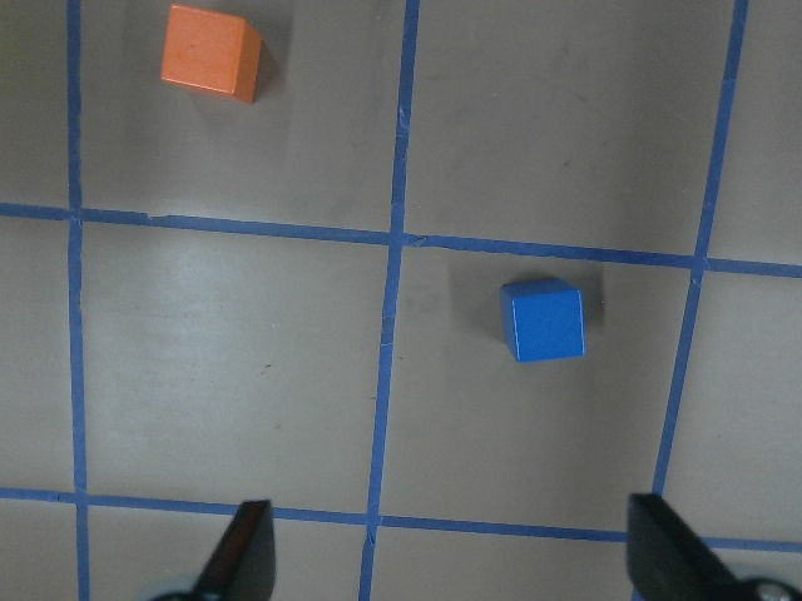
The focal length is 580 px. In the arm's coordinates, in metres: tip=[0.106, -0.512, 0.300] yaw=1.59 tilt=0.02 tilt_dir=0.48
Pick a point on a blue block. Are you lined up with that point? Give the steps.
Blue block: at (541, 309)
Spot straight below the gripper: (417, 326)
Error right in the image ≈ 0.086 m
Error up in the image ≈ 0.017 m
Image right, in the arm's axes = (cos(yaw), sin(yaw)) = (cos(1.59), sin(1.59)) = (-0.019, 1.000)
Image up, in the arm's axes = (-sin(yaw), cos(yaw)) = (-1.000, -0.019)
Move = error right × image right + error up × image up = 0.086 × (-0.019, 1.000) + 0.017 × (-1.000, -0.019) = (-0.019, 0.086) m
Goal = tip + move = (0.106, -0.512) + (-0.019, 0.086) = (0.087, -0.426) m
Distance to move = √((-0.019)² + 0.086²) = 0.088 m
Lined up (within 0.02 m)? 0.088 ≥ 0.02, so no
